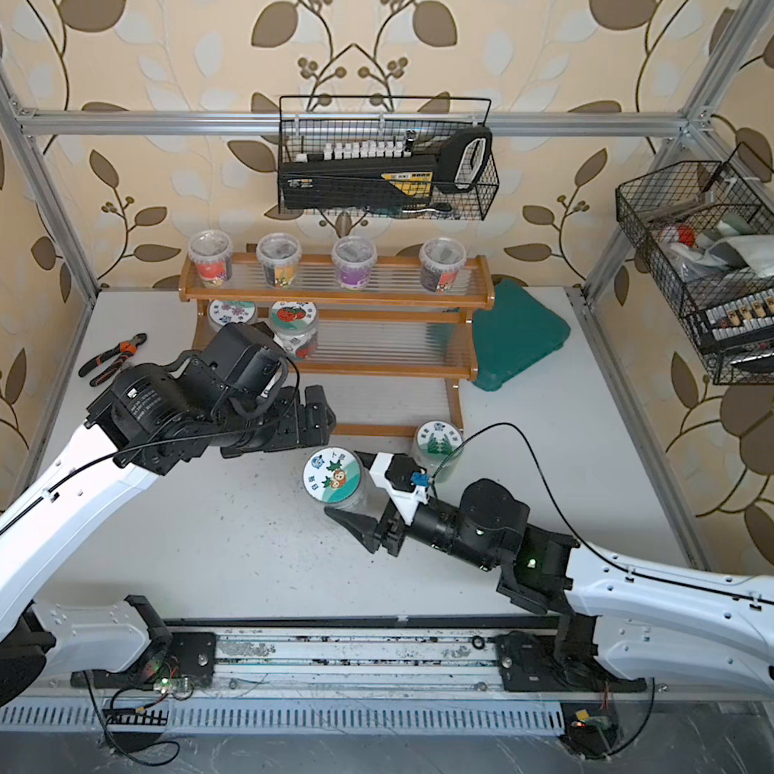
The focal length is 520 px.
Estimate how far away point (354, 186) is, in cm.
85.0
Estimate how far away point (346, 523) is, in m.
0.67
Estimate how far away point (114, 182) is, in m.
1.05
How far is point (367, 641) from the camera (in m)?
0.79
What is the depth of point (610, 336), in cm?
121.5
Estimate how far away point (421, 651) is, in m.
0.77
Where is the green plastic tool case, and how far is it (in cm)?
(512, 333), 76.4 cm
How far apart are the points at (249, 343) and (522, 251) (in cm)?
92.3
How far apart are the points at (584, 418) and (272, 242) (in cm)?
69.0
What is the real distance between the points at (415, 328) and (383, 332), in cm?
7.1
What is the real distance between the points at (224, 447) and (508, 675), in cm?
56.3
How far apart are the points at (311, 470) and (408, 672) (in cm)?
33.5
